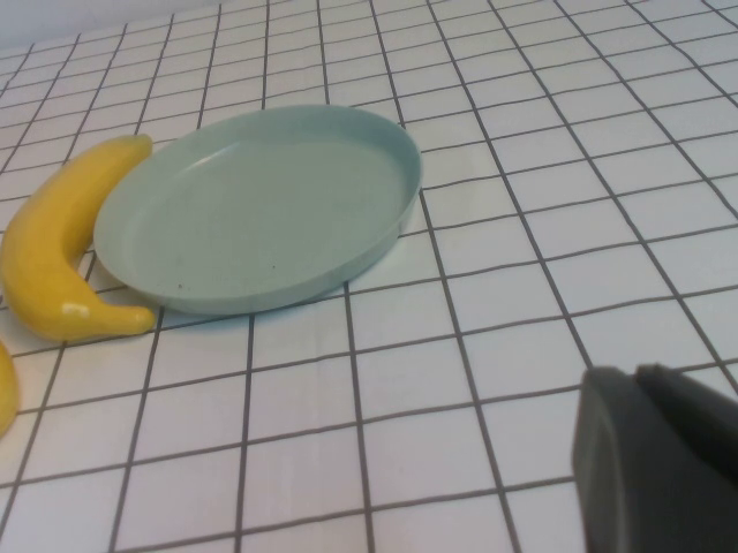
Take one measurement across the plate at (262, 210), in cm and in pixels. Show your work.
True size ~ 18.5 cm
Opposite edges: (97, 251), (419, 171)
Apparent size = sqrt((419 - 97)**2 + (251 - 171)**2) = 332 px
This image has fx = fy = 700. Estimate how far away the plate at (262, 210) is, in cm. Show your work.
Distance = focal length * true size / apparent size = 700 * 18.5 / 332 = 39.0 cm
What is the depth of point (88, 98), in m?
0.602
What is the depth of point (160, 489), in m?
0.282
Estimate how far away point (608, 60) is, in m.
0.503
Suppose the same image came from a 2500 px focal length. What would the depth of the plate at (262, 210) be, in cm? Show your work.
Distance = focal length * true size / apparent size = 2500 * 18.5 / 332 = 139.3 cm
